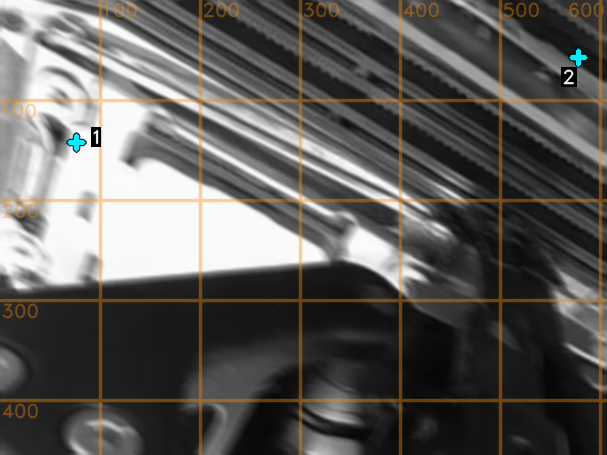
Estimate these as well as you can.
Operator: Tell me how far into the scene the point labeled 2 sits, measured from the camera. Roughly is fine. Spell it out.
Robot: Five inches
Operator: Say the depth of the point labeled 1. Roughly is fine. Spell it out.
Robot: Six inches
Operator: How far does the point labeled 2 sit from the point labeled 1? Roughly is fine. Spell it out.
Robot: Four inches
